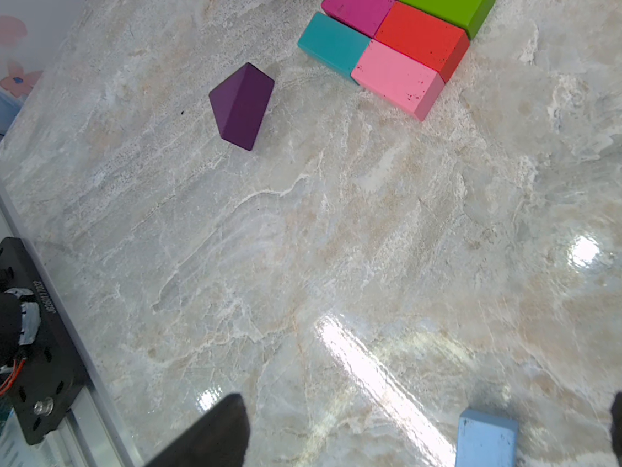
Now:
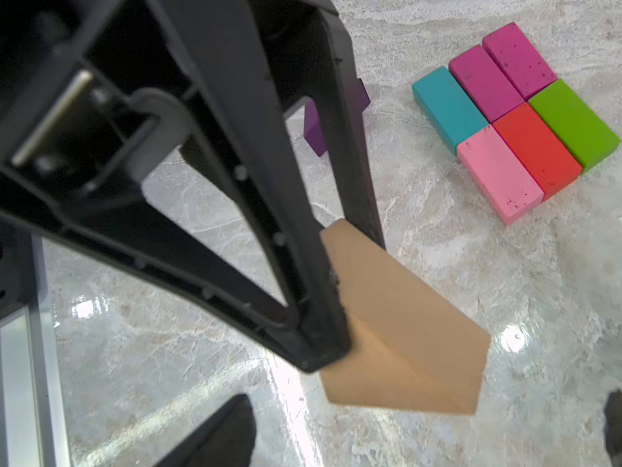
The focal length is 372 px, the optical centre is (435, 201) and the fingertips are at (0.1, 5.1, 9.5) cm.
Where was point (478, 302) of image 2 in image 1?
[419, 201]
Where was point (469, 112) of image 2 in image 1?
[351, 39]
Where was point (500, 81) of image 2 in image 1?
out of view
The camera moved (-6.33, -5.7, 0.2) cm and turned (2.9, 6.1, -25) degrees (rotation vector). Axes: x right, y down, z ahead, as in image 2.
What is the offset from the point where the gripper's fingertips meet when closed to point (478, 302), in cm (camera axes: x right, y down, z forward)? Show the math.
Same point in image 1: (419, 201)
Lens distortion: small
Without the rotation = (419, 201) rotated by (-2.9, -6.1, 25) degrees = (378, 204)
Disparity in x = 378 - 478 = -100 px
Pixels from centre = 378 - 435 = -57 px
Depth = (focal length * move right - pixels from centre * move ahead) / disparity = (372 * (-6.33) - (-57) * 0.2) / (-100) = (-2354.76 - (-11.4)) / (-100) = -2343.36 / (-100) = 23.4 cm
Right of the camera: about 2.7 cm
Down from the camera: about 5.9 cm
Offset = (right, down, depth) - fingertips = (2.7, 5.9, 23.4) - (0.1, 5.1, 9.5) = (2.6, 0.8, 13.9) cm
Is that point where the fingertips would close? no
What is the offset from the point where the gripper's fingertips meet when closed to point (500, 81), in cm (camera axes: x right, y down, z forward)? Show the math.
Same point in image 1: out of view, so can't triangulate
Depth: about 27.1 cm
Right of the camera: about 4.8 cm
Down from the camera: about -8.2 cm
Offset = (right, down, depth) - fingertips = (4.8, -8.2, 27.1) - (0.1, 5.1, 9.5) = (4.7, -13.3, 17.6) cm
Is that point where the fingertips would close? no
